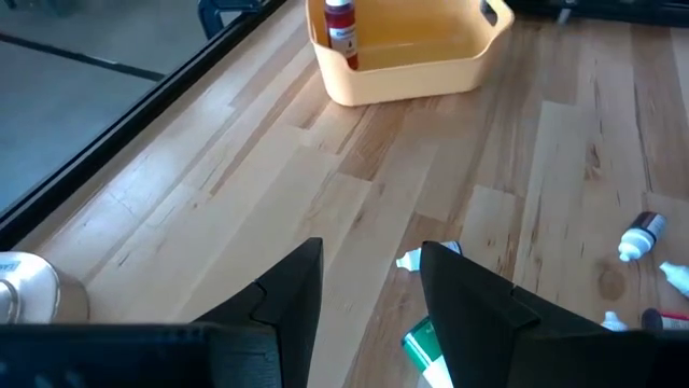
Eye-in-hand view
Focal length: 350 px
What distance separates pixel (32, 109) from the camera (cm)? 189.9
Estimate how far from the lens pixel (191, 36) is. Answer in cm. 228.3
I'd like the distance from the camera to pixel (606, 104). Answer in cm. 36.9
Which is closer to where the photo was taken from, pixel (355, 243) or pixel (42, 79)? pixel (355, 243)
